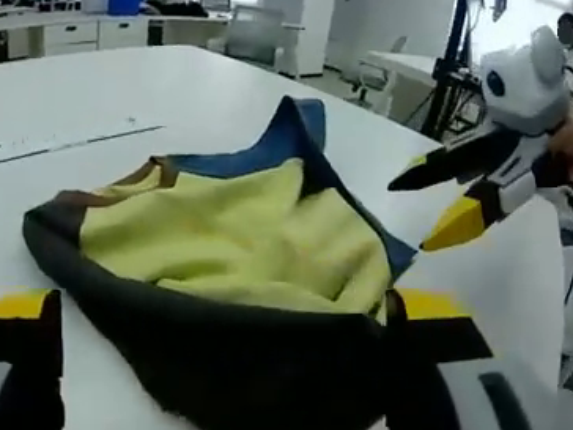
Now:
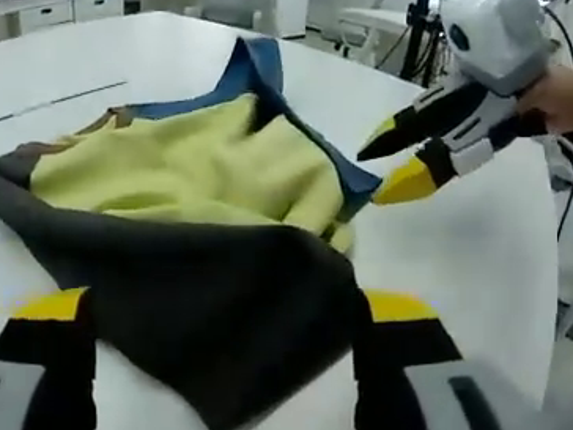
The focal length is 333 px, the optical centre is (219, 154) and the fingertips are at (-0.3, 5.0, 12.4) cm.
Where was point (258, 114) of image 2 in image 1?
[306, 181]
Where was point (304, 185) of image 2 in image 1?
[357, 264]
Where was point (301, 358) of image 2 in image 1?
[352, 421]
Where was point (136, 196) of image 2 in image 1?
[189, 264]
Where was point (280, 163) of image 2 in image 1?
[334, 241]
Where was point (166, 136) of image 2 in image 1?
[215, 200]
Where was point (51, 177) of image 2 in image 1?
[100, 234]
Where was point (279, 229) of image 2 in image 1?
[339, 316]
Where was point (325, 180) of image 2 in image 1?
[375, 259]
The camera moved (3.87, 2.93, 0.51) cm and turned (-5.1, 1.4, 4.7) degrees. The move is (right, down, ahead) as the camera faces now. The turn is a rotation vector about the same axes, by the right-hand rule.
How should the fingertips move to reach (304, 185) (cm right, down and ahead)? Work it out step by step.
Match in image 1: (357, 264)
Lens distortion: too large to triangulate
Depth by eye ≈ 20.0 cm
Right of the camera ≈ 5.3 cm
Down from the camera ≈ 1.9 cm
Offset = (right, down, depth) - fingertips = (5.3, 1.9, 20.0) - (-0.3, 5.0, 12.4) = (5.6, -3.1, 7.6) cm
Between the fingers? no
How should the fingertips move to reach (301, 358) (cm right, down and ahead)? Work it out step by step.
Match in image 1: (352, 421)
Lens distortion: too large to triangulate
Depth by eye ≈ 13.2 cm
Right of the camera ≈ 3.9 cm
Down from the camera ≈ 9.6 cm
Offset = (right, down, depth) - fingertips = (3.9, 9.6, 13.2) - (-0.3, 5.0, 12.4) = (4.2, 4.6, 0.8) cm
Between the fingers? no
